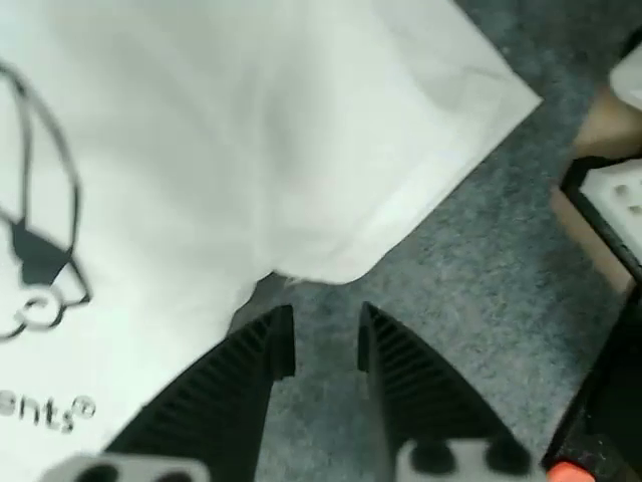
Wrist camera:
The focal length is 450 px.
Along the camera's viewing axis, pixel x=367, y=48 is 18.2 centimeters out.
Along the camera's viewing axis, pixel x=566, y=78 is 18.0 centimeters out.
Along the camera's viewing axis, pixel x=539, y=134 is 18.7 centimeters out.
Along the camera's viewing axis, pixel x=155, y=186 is 19.7 centimeters out.
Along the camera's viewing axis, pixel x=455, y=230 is 20.1 centimeters out.
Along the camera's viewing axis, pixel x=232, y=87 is 18.9 centimeters out.
